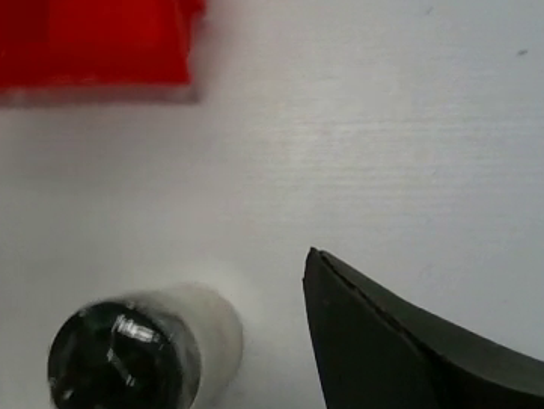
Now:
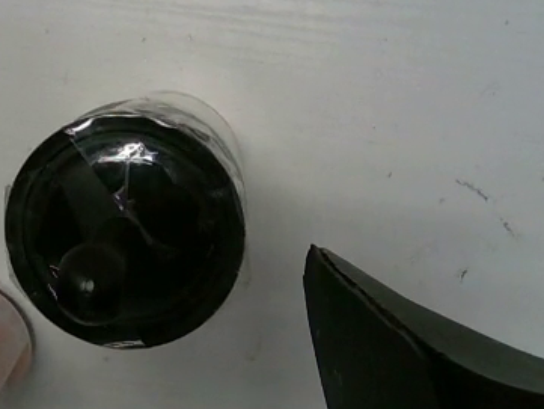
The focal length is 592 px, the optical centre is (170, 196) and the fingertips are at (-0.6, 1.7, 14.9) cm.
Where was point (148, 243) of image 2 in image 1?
[127, 381]
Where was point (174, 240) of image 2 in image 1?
[142, 379]
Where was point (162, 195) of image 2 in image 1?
[138, 351]
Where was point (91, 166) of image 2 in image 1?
[94, 333]
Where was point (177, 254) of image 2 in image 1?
[142, 387]
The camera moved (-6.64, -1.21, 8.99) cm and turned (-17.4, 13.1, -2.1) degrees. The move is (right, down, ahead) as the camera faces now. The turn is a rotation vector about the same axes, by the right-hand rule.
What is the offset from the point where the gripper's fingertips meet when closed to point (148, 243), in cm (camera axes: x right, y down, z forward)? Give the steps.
Same point in image 1: (127, 381)
Lens distortion: small
Corrected for the turn = (127, 381) rotated by (17.4, -13.1, 2.1) degrees = (-13, 194)
Shift in x = -13 - 148 = -161 px
Pixels from centre = -13 - 170 = -183 px
Depth = (focal length × move right - pixels from centre × move ahead) / shift = (592 × (-6.64) - (-183) × 8.99) / (-161) = (-3930.88 - (-1645.17)) / (-161) = -2285.71 / (-161) = 14.2 cm
Right of the camera = (x - centre x) × depth / focal length = (148 - 170) × 14.2 / 592 = -0.5 cm
Down from the camera = (y - centre y) × depth / focal length = (243 - 196) × 14.2 / 592 = 1.1 cm
From the fingertips = (right, down, depth) - fingertips = (-0.5, 1.1, 14.2) - (-0.6, 1.7, 14.9) = (0.1, -0.6, -0.7) cm
Between the fingers? yes
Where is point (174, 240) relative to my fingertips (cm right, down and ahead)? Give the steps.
Same point in image 1: (142, 379)
Lens distortion: small
Corrected for the turn = (142, 379) rotated by (17.4, -13.1, 2.1) degrees = (2, 193)
Shift in x = 2 - 174 = -172 px
Pixels from centre = 2 - 170 = -168 px
Depth = (focal length × move right - pixels from centre × move ahead) / shift = (592 × (-6.64) - (-168) × 8.99) / (-172) = (-3930.88 - (-1510.32)) / (-172) = -2420.56 / (-172) = 14.1 cm
Right of the camera = (x - centre x) × depth / focal length = (174 - 170) × 14.1 / 592 = 0.1 cm
Down from the camera = (y - centre y) × depth / focal length = (240 - 196) × 14.1 / 592 = 1.0 cm
From the fingertips = (right, down, depth) - fingertips = (0.1, 1.0, 14.1) - (-0.6, 1.7, 14.9) = (0.7, -0.7, -0.8) cm
Between the fingers? maybe
